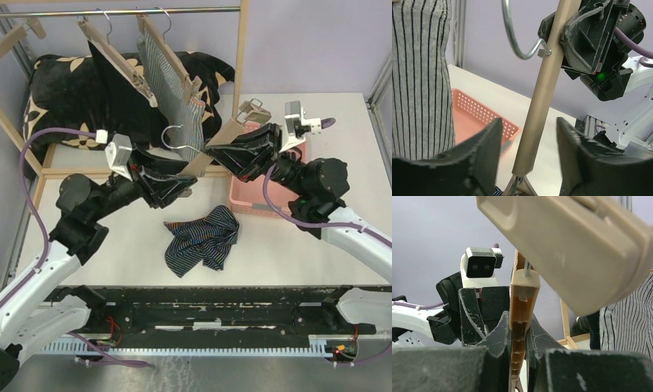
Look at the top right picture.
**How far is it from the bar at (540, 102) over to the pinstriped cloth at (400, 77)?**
0.127 meters

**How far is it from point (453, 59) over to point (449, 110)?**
0.838 meters

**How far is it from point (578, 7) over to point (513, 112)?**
0.606 meters

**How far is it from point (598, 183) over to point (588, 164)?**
0.009 meters

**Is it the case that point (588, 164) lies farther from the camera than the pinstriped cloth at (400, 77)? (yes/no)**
no

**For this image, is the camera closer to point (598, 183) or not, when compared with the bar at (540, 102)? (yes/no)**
yes

